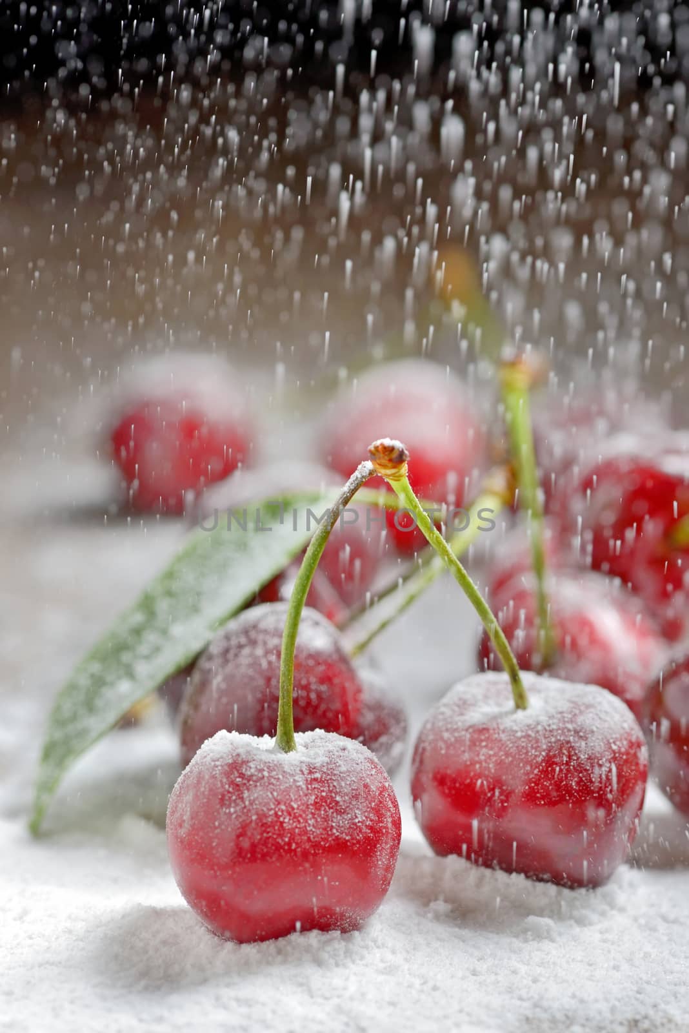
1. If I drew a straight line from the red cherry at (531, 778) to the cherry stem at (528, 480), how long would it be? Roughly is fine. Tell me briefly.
Roughly 53 millimeters in a straight line.
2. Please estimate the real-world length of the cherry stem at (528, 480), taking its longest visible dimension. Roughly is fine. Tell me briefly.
40 millimeters, roughly.
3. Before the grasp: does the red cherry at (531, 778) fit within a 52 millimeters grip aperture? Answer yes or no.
Yes
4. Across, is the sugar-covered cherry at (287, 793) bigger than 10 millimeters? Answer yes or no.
Yes
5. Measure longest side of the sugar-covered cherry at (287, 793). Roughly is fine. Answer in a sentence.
It comes to about 47 millimeters.
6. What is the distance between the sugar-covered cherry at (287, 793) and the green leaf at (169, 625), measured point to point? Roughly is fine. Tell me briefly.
Just about 50 millimeters.
